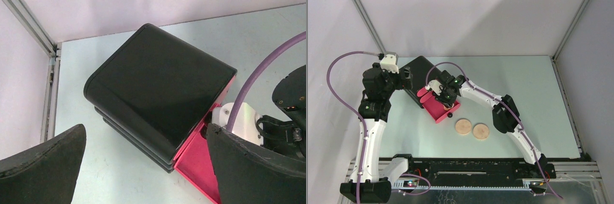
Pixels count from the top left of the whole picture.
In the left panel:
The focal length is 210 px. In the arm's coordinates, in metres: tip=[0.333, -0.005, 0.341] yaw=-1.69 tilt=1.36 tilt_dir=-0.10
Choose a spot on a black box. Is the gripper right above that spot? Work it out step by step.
Black box: at (159, 83)
Where the gripper would land: (163, 181)
Error right in the picture ≈ 0.005 m
Error up in the picture ≈ 0.132 m
Picture right, in the arm's axes = (cos(yaw), sin(yaw)) = (cos(-1.69), sin(-1.69)) = (-0.119, -0.993)
Picture up, in the arm's axes = (-sin(yaw), cos(yaw)) = (0.993, -0.119)
Move = error right · picture right + error up · picture up = 0.005 · (-0.119, -0.993) + 0.132 · (0.993, -0.119) = (0.130, -0.021) m
Goal = tip + move = (0.333, -0.005) + (0.130, -0.021) = (0.463, -0.026) m
Length of the move = √(0.130² + (-0.021)²) = 0.132 m
Lined up (within 0.02 m)? 0.132 ≥ 0.02, so no
